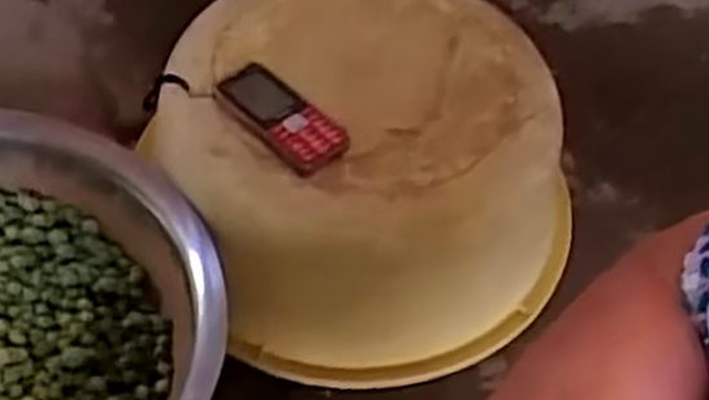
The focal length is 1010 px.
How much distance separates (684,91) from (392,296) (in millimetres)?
482

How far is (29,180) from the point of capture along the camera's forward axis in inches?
36.93

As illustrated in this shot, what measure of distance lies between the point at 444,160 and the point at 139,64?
487 mm

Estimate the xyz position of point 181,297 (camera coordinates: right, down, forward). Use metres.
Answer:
(-0.149, 0.084, 0.863)

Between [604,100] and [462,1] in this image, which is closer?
[462,1]

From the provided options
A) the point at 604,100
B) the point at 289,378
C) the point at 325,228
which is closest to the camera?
the point at 325,228

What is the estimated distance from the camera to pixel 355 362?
2.955ft

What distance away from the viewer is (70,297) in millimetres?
879

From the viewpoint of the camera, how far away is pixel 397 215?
81.6 centimetres

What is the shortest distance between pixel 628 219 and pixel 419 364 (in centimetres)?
30.5

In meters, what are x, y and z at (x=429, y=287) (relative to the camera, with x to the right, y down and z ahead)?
(0.063, 0.073, 0.845)

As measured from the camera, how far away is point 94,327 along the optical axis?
86.0 cm

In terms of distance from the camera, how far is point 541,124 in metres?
0.880

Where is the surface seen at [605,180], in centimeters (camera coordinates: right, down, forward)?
(26.6, -2.1, 108.3)

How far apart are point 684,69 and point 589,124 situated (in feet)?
0.449

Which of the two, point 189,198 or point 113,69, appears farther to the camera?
point 113,69

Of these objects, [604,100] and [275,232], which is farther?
[604,100]

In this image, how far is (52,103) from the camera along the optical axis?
1.173 meters

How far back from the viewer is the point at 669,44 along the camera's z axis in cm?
116.4

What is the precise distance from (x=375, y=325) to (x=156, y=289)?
20.0 centimetres

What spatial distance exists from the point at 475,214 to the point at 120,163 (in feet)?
1.054

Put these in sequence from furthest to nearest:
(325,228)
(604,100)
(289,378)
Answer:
1. (604,100)
2. (289,378)
3. (325,228)

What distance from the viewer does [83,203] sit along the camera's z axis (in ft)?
3.070
